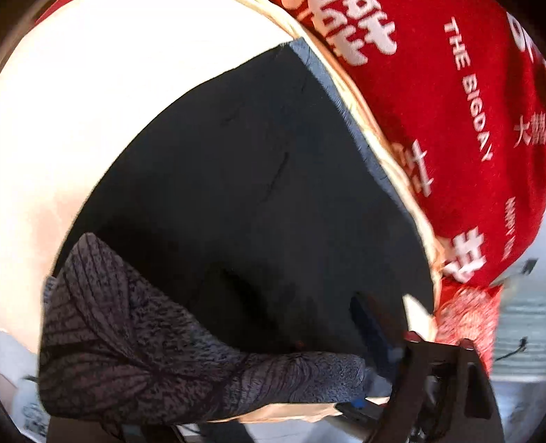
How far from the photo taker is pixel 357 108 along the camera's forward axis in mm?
267

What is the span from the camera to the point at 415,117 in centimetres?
24.3

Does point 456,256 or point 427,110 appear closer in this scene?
point 427,110

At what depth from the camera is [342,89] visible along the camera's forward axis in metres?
0.247

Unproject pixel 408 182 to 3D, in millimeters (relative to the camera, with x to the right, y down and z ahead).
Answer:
(261, -79, 354)

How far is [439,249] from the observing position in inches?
19.28

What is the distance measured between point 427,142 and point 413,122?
47 mm

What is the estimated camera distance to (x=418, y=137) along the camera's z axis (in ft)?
0.887

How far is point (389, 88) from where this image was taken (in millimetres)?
226

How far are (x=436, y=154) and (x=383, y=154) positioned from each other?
0.103 meters

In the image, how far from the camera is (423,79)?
0.617ft

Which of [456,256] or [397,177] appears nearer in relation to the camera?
[397,177]

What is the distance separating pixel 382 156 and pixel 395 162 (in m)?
0.048

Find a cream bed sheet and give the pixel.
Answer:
(99, 83)

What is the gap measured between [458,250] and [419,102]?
1.560 feet

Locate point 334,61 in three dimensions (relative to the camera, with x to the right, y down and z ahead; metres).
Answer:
(0.083, -0.224, 0.228)

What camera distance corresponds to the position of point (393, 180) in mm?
336

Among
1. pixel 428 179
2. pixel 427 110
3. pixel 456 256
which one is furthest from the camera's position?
pixel 456 256
